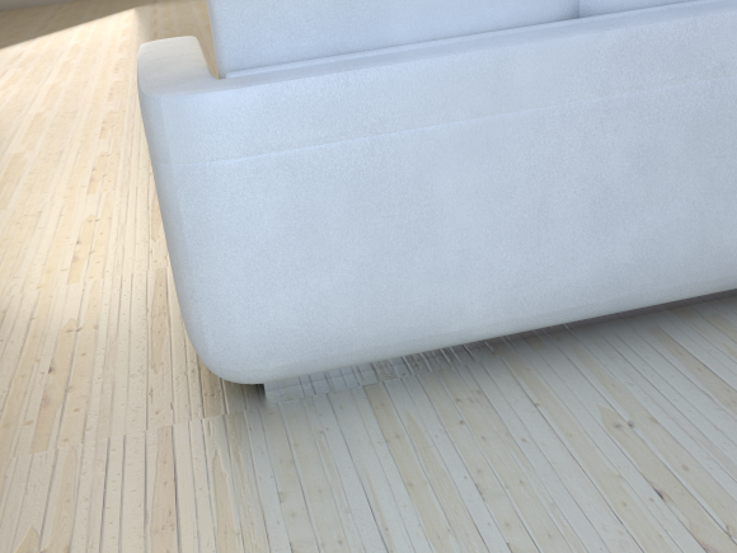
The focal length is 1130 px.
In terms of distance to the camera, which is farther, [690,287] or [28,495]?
[690,287]

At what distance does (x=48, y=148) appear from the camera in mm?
4426

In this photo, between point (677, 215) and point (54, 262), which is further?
point (54, 262)

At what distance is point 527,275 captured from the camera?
6.40 feet

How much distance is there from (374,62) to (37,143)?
307cm

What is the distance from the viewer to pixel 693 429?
1.71m

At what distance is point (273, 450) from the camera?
1838 mm

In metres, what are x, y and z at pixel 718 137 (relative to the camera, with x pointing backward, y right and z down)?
(-1.93, 0.61, -0.24)

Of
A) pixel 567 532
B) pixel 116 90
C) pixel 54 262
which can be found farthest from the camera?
pixel 116 90

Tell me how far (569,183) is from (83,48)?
6091mm

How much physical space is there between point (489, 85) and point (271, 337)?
0.55 meters

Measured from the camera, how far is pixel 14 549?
5.46ft

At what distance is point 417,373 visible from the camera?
204 centimetres

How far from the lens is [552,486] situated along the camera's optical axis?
1.62 meters

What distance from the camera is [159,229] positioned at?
3.14 metres

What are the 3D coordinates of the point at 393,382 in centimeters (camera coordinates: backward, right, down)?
(-202, 4, 19)

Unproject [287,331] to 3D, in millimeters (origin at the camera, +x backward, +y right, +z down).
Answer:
(-1902, -135, 91)

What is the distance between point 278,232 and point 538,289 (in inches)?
18.4

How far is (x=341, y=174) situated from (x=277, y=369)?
0.36 meters

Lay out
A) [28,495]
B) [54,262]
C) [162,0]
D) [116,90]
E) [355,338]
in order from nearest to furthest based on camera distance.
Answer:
[28,495], [355,338], [54,262], [116,90], [162,0]

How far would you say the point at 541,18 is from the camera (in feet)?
6.40

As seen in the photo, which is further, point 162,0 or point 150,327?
point 162,0

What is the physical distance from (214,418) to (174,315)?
1.81ft
